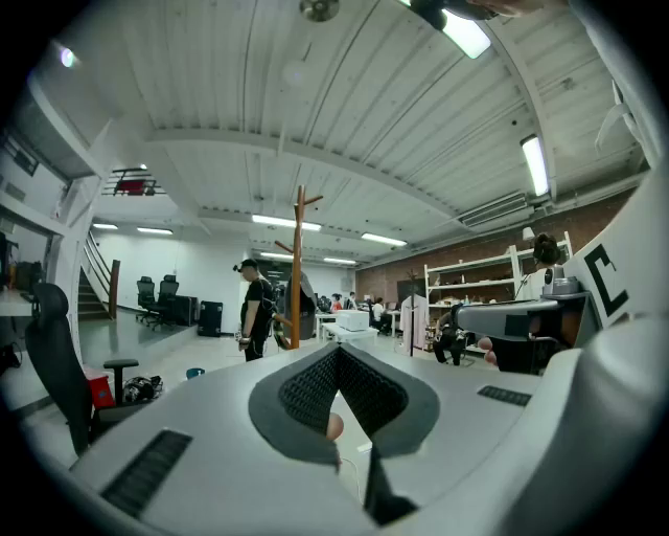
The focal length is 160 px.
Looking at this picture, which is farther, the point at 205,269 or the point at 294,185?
the point at 205,269

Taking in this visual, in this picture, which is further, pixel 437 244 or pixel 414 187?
pixel 437 244

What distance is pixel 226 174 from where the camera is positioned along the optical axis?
1.813m

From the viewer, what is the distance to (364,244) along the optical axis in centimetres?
474.1

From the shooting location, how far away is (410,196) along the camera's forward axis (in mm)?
2054

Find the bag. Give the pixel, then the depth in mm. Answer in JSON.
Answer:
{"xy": [306, 309], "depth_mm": 647}

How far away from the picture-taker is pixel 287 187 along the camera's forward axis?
2.272 metres

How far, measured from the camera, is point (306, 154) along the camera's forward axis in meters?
1.474

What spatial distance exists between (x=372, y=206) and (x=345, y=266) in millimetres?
2889

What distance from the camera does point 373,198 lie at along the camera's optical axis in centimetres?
250.9

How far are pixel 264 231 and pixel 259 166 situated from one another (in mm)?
2315

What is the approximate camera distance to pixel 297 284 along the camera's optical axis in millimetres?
573

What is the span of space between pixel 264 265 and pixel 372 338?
4.175m

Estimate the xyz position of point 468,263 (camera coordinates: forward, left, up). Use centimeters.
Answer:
(260.0, -263.8, 6.5)

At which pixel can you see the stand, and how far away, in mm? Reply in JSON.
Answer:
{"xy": [299, 263], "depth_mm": 590}

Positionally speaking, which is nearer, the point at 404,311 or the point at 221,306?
the point at 404,311

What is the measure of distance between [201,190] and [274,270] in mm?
3316

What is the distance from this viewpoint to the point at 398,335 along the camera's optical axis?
4114mm

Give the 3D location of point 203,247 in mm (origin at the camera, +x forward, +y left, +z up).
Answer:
(3496, 3562, 510)
